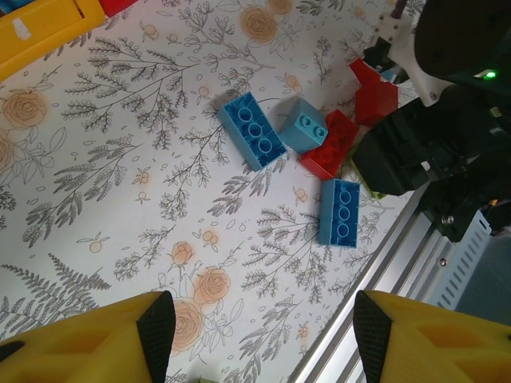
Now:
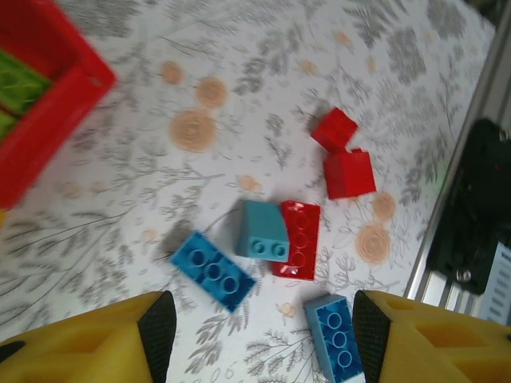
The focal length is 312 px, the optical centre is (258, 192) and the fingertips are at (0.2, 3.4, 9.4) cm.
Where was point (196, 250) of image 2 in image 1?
[244, 107]
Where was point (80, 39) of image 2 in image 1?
out of view
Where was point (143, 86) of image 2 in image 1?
out of view
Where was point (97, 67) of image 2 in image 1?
out of view
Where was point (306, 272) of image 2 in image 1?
[330, 168]
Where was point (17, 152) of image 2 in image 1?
out of view
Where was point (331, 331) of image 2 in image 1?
[339, 205]
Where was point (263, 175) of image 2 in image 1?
[306, 81]
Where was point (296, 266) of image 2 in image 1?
[324, 160]
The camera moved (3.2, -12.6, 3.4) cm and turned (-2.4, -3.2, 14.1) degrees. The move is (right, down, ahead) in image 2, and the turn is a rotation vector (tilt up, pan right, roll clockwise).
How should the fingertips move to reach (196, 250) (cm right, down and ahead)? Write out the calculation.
Same point in image 1: (244, 107)
Lens distortion: small
Without the rotation = (244, 107) rotated by (2.4, 3.2, -14.1) degrees = (239, 97)
Shift in y = 97 - 250 = -153 px
Pixels from centre = 97 - 192 = -95 px
Depth = (focal length · move down - pixels from centre · move ahead) / shift = (312 · (-12.6) - (-95) · 3.4) / (-153) = (-3931.2 - (-323)) / (-153) = -3608.2 / (-153) = 23.6 cm
Right of the camera = (x - centre x) · depth / focal length = (196 - 258) · 23.6 / 312 = -4.7 cm
Down from the camera = (y - centre y) · depth / focal length = (250 - 192) · 23.6 / 312 = 4.4 cm
From the fingertips = (right, down, depth) - fingertips = (-4.7, 4.4, 23.6) - (0.2, 3.4, 9.4) = (-4.9, 1.0, 14.2) cm
Between the fingers? no
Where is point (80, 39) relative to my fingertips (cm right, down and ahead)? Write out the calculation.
Same point in image 1: out of view, so can't triangulate
Depth ≈ 20.2 cm
Right of the camera ≈ -11.7 cm
Down from the camera ≈ -10.0 cm
From the fingertips = (right, down, depth) - fingertips = (-11.7, -10.0, 20.2) - (0.2, 3.4, 9.4) = (-11.9, -13.4, 10.8) cm
Between the fingers? no
